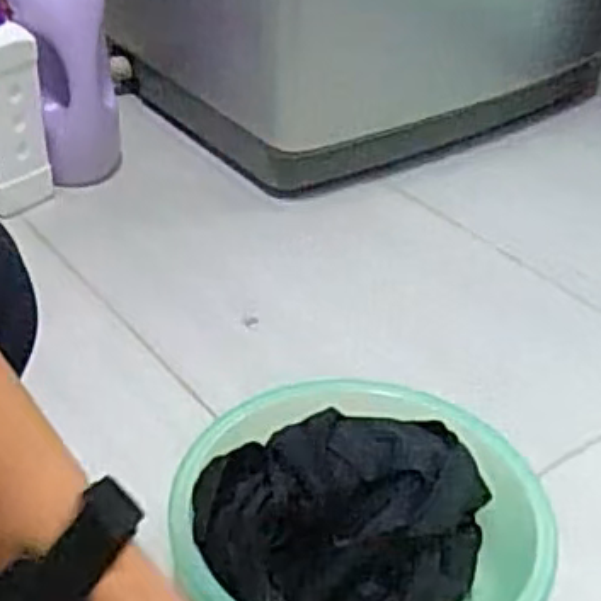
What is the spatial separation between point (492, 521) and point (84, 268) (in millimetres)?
556

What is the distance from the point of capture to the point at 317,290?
1050mm

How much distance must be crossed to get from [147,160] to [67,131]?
12.5 centimetres

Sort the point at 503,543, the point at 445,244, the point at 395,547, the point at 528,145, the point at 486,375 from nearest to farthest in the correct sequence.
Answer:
the point at 395,547, the point at 503,543, the point at 486,375, the point at 445,244, the point at 528,145

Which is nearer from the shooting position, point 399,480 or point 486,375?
point 399,480

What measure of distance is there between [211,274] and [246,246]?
0.056 meters

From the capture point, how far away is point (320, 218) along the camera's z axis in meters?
1.117

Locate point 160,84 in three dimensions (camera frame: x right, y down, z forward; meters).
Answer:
(-0.188, -0.291, 1.302)

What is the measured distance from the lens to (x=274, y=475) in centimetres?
65.3

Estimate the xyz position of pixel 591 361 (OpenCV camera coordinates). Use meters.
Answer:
(0.268, 0.056, 0.938)

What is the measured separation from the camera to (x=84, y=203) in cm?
114.3

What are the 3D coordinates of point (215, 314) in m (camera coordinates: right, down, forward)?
(-0.091, 0.014, 1.038)

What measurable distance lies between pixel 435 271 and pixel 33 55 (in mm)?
485

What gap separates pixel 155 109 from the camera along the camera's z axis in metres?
1.303

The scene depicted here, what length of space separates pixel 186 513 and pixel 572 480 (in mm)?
343

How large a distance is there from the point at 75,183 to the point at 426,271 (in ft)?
1.425

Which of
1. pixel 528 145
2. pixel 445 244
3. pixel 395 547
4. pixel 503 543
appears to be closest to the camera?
pixel 395 547

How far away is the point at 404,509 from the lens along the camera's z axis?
63.3 centimetres

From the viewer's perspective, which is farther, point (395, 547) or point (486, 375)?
point (486, 375)

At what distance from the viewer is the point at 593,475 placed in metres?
0.828

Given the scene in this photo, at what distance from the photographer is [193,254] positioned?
1090 mm

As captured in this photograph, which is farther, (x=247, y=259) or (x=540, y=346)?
(x=247, y=259)

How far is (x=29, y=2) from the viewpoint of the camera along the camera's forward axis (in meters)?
1.065
